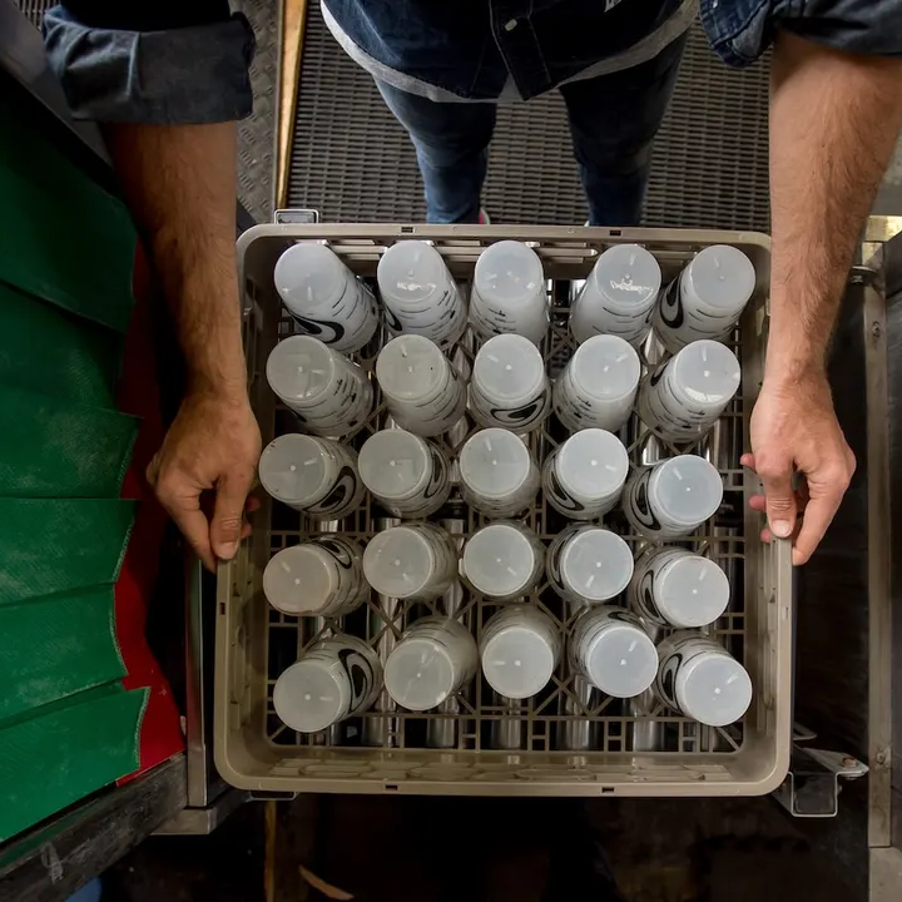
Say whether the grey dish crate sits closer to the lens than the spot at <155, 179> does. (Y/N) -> N
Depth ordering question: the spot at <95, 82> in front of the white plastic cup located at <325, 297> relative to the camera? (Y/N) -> Y
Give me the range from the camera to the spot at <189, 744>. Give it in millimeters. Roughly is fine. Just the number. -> 786
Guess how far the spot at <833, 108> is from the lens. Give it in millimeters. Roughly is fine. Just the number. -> 647
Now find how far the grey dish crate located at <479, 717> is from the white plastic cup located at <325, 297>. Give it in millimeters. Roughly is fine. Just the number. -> 403
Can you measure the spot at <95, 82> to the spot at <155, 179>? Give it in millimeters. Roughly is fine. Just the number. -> 77
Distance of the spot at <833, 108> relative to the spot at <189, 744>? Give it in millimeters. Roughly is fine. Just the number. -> 766
